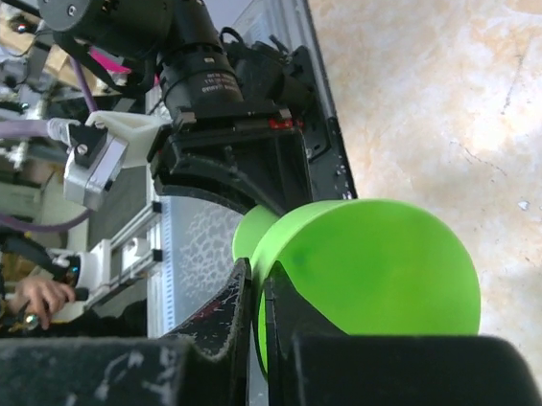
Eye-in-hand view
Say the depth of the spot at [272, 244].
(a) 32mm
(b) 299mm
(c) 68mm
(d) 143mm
d

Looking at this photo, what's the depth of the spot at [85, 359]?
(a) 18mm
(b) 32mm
b

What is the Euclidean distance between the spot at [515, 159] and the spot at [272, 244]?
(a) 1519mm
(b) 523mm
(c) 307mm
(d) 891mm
c

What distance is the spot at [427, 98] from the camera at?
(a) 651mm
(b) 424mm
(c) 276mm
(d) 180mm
b

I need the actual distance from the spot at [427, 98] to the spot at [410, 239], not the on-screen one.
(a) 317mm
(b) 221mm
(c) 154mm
a

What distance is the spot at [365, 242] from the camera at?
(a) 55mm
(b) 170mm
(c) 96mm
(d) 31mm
b

